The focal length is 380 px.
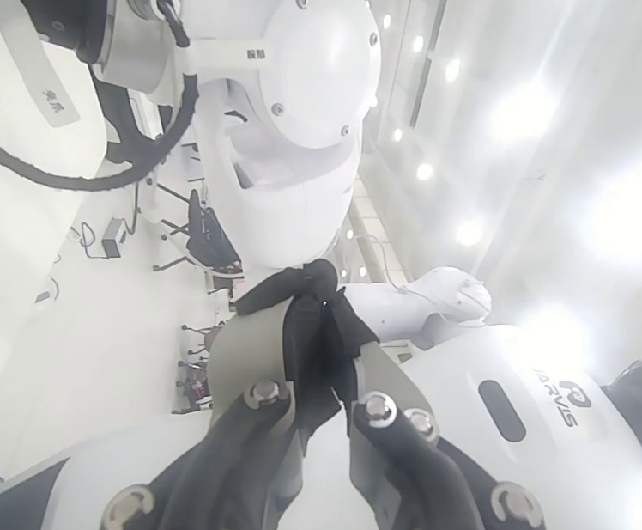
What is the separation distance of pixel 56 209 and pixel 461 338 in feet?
1.683

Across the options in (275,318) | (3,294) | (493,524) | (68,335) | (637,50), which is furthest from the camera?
(637,50)

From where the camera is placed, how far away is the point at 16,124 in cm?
43.6

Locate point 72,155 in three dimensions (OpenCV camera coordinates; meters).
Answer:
(-0.340, -0.144, 0.559)

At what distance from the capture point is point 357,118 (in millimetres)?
238

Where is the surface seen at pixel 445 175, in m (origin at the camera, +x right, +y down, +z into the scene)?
(1.763, -1.188, 5.495)

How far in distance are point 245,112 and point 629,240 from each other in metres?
3.567

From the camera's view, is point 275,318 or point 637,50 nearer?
point 275,318

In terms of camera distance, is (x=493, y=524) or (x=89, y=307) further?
(x=89, y=307)

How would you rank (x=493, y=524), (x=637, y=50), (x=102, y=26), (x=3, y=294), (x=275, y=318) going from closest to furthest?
(x=493, y=524), (x=275, y=318), (x=102, y=26), (x=3, y=294), (x=637, y=50)

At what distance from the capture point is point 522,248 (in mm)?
4191

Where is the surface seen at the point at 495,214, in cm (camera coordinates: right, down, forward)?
(205.1, -54.5, 451.1)

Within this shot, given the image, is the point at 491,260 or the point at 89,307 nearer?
the point at 89,307

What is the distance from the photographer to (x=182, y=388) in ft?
10.530

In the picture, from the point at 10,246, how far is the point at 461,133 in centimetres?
549.5

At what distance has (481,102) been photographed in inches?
186.35

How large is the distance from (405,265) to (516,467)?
5.889 metres

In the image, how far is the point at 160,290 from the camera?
3.256 meters

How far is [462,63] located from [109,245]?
187.12 inches

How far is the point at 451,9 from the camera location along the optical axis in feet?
17.515

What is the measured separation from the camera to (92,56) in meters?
0.192

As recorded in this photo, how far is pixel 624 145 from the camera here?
3.014 meters

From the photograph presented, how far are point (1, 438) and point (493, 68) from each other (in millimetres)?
5256
